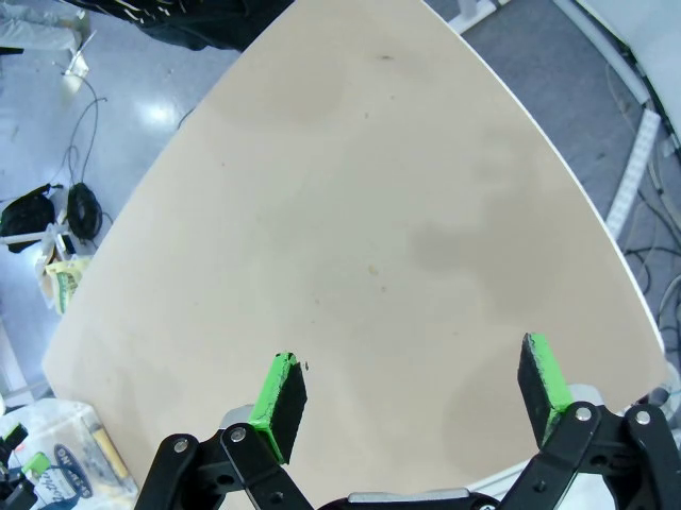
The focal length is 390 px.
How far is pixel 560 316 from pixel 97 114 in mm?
2137

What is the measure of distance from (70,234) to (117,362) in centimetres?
174.2

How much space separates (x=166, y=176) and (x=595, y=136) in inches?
49.07

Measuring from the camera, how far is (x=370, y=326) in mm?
435

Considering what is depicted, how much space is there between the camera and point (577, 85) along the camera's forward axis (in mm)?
1020

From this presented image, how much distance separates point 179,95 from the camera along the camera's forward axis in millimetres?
1462

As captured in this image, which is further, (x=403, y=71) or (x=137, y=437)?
(x=137, y=437)

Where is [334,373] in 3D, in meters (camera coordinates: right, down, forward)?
(-0.008, 0.135, 0.457)

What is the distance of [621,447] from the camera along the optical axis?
69 mm

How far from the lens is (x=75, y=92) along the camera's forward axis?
1.663 meters

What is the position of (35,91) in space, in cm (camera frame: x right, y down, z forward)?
(-203.2, -113.7, 178.4)

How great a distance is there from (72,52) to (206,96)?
6.981 ft

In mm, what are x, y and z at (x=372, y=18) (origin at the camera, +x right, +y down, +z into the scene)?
(36, -278, 376)

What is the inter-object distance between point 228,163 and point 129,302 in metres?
0.276

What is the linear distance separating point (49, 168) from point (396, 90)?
2357 mm

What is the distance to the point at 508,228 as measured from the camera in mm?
377

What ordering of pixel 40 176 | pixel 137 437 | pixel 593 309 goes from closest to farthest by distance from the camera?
pixel 593 309, pixel 137 437, pixel 40 176

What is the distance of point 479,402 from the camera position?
412 millimetres

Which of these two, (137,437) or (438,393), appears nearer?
(438,393)

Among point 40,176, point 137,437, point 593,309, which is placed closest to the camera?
point 593,309

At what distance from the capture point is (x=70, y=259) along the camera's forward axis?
1.855 m

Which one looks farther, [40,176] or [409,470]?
[40,176]

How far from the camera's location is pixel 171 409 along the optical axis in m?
0.546
